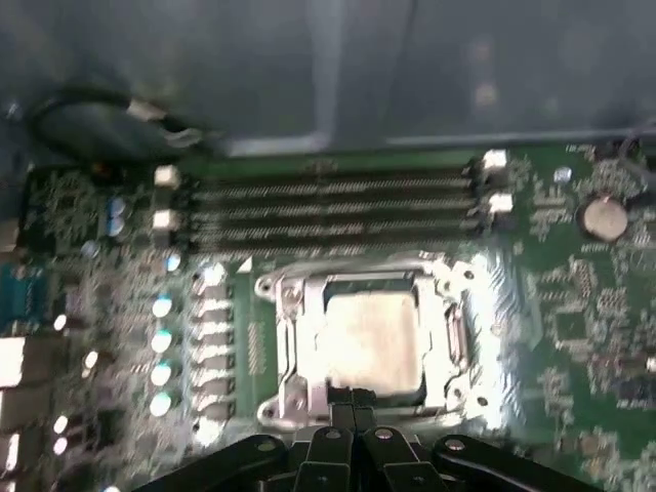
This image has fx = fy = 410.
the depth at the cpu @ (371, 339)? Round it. About 18 centimetres.
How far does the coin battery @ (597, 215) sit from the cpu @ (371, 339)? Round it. About 12 centimetres.
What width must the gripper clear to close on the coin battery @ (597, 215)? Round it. About 2 centimetres.
